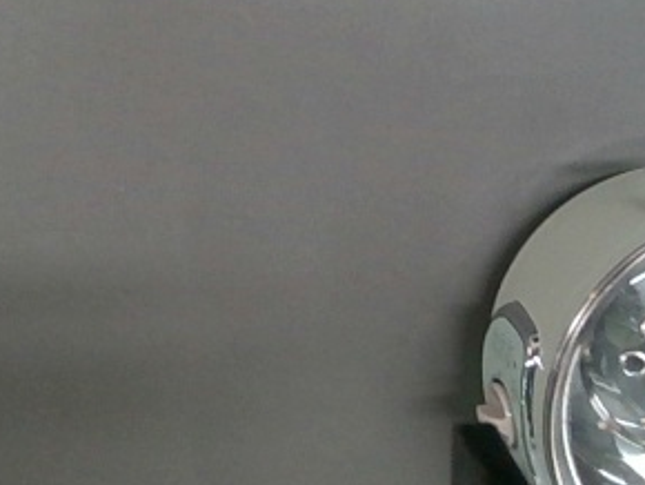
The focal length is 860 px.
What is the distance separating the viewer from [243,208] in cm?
59.2

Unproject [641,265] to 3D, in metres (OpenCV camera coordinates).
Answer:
(0.173, 0.011, 0.491)

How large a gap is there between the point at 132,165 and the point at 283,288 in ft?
0.443

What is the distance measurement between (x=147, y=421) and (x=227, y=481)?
7.3 cm

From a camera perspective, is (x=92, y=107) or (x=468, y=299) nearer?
(x=92, y=107)

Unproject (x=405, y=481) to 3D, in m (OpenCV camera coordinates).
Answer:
(0.058, 0.171, 0.650)

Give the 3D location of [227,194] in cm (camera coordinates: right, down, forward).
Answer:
(-6.6, -3.3, 58.9)

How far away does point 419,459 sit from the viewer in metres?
0.647

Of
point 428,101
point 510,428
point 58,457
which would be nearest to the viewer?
point 510,428

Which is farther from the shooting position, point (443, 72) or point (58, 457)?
point (58, 457)

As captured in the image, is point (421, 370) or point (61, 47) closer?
point (61, 47)

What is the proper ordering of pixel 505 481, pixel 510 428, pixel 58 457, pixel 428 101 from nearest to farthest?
pixel 505 481 → pixel 510 428 → pixel 428 101 → pixel 58 457

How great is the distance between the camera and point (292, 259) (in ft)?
1.980

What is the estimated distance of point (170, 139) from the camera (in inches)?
22.69

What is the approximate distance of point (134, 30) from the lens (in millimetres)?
557

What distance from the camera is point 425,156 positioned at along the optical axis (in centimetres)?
59.3

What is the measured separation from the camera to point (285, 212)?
0.595 meters

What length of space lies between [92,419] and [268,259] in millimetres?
173

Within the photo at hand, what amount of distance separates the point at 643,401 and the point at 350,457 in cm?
20.8

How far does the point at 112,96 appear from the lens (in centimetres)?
56.6

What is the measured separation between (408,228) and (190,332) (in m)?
0.169

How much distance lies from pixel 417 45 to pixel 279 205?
14.3cm

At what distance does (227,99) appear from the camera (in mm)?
573
